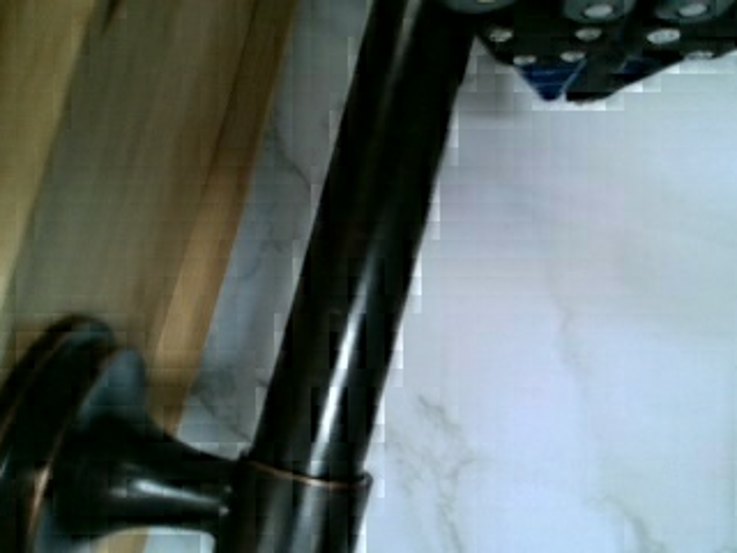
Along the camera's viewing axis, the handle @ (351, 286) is 5 in out.
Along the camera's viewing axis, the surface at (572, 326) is 9 in out.
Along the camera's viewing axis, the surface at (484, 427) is 9 in out.
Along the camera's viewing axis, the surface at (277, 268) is 9 in out.
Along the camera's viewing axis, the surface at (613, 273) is 9 in out.
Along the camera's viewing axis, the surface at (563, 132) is 9 in out.
